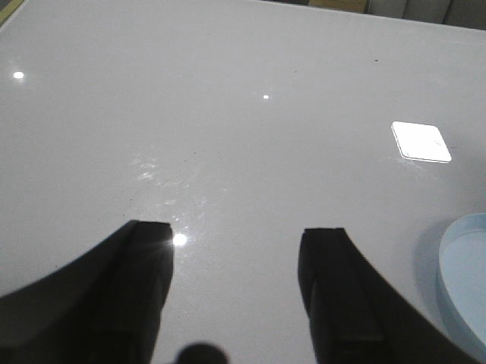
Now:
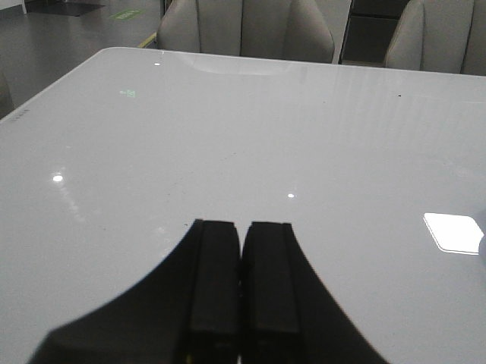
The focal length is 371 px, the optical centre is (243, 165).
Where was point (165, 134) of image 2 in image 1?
[121, 124]
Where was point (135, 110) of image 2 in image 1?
[86, 85]
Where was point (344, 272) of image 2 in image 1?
[290, 310]
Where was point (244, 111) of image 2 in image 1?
[208, 85]
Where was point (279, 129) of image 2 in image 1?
[244, 114]
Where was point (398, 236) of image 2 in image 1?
hidden
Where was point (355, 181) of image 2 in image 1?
[313, 190]
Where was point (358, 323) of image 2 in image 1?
out of view
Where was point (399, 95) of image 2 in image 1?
[375, 60]
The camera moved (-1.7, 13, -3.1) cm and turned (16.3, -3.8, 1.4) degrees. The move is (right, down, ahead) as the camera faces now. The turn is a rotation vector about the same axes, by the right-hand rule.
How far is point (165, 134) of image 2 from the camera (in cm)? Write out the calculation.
In image 1: (121, 124)
Lens distortion: small
Without the rotation = (121, 124) rotated by (-16.3, 3.8, -1.4) degrees = (147, 233)
Parallax in y = 233 - 134 = 99 px
Pixels from centre = 233 - 165 = 68 px
Depth = (focal length · move down - pixels from centre · move ahead) / parallax = (371 · 13 - 68 · (-3.1)) / 99 = (4823 - (-210.8)) / 99 = 5033.8 / 99 = 50.8 cm
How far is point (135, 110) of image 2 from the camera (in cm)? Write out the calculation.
In image 1: (86, 85)
Lens distortion: small
Without the rotation = (86, 85) rotated by (-16.3, 3.8, -1.4) degrees = (116, 196)
Parallax in y = 196 - 110 = 86 px
Pixels from centre = 196 - 165 = 31 px
Depth = (focal length · move down - pixels from centre · move ahead) / parallax = (371 · 13 - 31 · (-3.1)) / 86 = (4823 - (-96.1)) / 86 = 4919.1 / 86 = 57.2 cm
